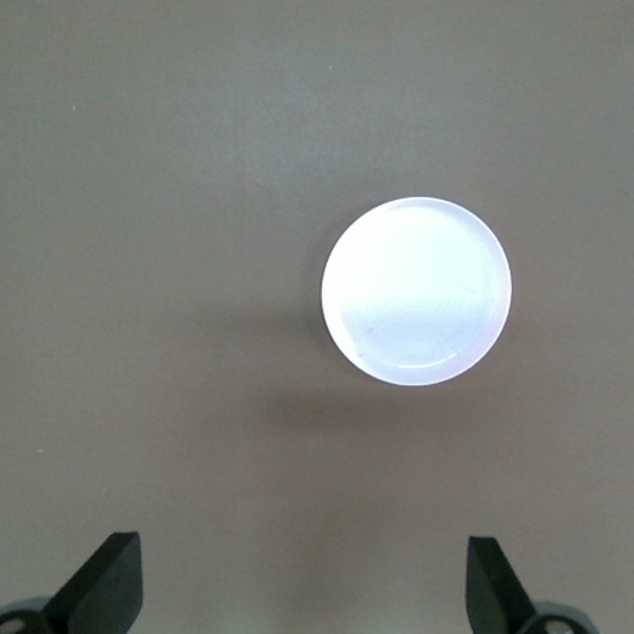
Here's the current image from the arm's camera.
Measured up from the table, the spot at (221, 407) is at 0 mm.
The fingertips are 410 mm off the table.
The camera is 555 mm above the table.
